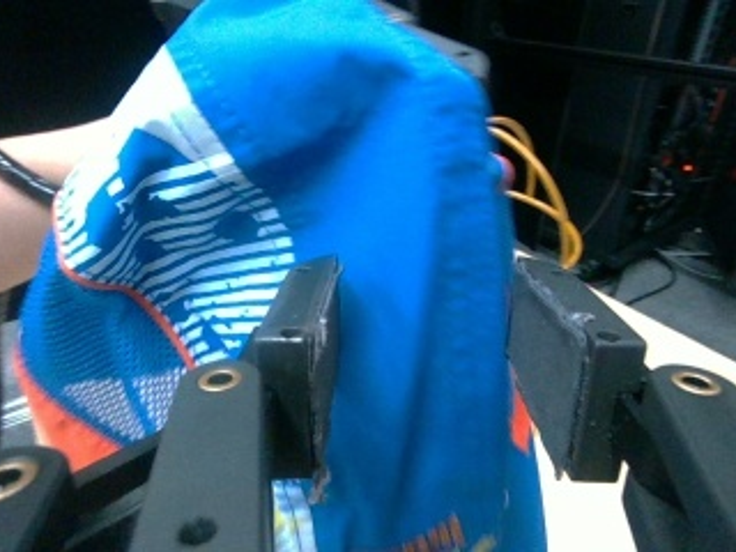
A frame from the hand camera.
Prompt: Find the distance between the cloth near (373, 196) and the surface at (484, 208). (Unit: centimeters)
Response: 2.6

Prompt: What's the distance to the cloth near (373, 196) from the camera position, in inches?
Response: 4.8

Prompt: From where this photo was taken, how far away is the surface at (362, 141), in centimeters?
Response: 12.1

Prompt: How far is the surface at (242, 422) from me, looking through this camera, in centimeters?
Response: 6.1

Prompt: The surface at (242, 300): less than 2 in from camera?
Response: No

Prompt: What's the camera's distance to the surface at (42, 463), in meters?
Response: 0.058

